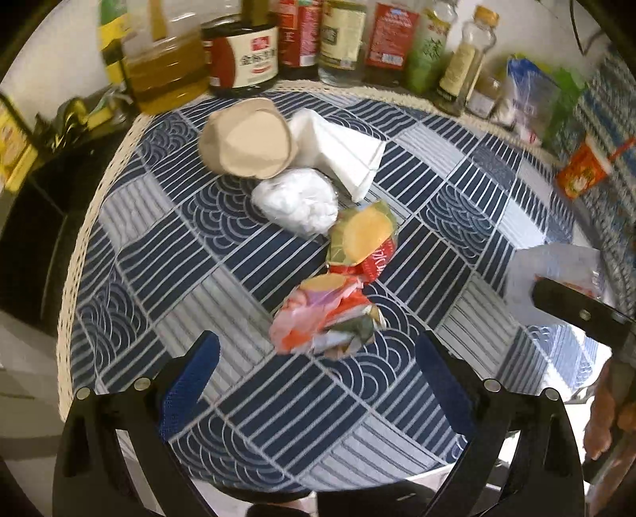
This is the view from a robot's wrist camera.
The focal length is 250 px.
- Is it pixel <263, 70> or pixel <438, 315> that's farther from the camera?
- Pixel <263, 70>, by depth.
- please estimate depth for pixel <202, 171>
- Roughly 20.5 cm.
- Find the distance between pixel <306, 274> and the camera.
- It's 17.6 cm away.
- Work out how far pixel <202, 171> is from pixel <306, 274>.
- My estimate is 14.4 cm.
- Estimate how far pixel <323, 161> lies from pixel <263, 70> in the physical scene.
- About 20.2 cm.
- What's the depth to pixel <212, 131>?
- That's 14.6 cm.
- Between pixel <323, 161> and pixel <448, 167>, how much farther out is the latter?
- Looks like 7.7 cm.
- For the log: distance between pixel <212, 131> and pixel <448, 167>?
- Straight line: 24.2 cm.
